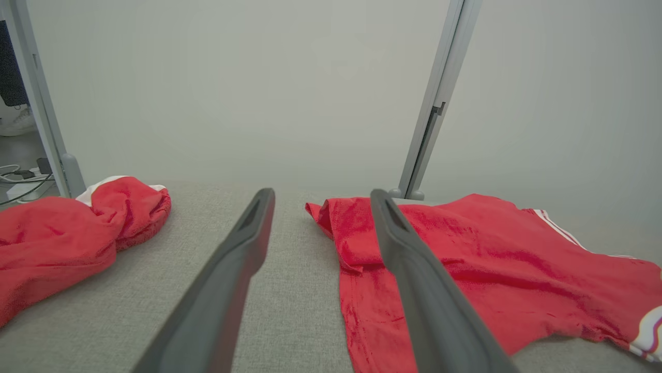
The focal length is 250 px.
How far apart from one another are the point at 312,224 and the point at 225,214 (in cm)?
12.0

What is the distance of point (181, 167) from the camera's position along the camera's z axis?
2.367 feet

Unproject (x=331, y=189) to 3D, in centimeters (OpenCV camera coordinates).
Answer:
(0.5, 3.1, 75.2)

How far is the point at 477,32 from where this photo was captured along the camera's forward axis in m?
0.567

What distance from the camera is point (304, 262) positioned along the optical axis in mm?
276

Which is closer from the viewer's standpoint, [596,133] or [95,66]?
[95,66]

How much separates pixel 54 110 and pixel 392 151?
0.926m

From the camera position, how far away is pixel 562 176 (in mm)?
727

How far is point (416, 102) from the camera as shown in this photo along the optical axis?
640mm

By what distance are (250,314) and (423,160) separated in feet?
2.051

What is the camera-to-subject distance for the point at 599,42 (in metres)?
0.564

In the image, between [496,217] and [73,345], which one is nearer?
[73,345]

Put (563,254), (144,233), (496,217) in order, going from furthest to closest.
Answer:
1. (496,217)
2. (563,254)
3. (144,233)

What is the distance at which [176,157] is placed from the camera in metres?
0.708

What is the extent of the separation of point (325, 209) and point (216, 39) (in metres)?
0.528

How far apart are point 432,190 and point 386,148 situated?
20.1 centimetres

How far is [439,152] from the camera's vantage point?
0.701 meters

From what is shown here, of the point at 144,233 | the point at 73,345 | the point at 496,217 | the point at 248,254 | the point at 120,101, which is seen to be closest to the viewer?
the point at 248,254

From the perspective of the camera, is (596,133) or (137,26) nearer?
(137,26)

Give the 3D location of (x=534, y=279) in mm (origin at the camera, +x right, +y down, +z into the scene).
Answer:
(204, 99, 243)

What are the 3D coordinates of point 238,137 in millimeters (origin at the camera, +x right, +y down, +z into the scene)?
(-247, -114, 682)

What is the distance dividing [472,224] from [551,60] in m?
0.557

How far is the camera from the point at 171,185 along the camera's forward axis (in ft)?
1.344
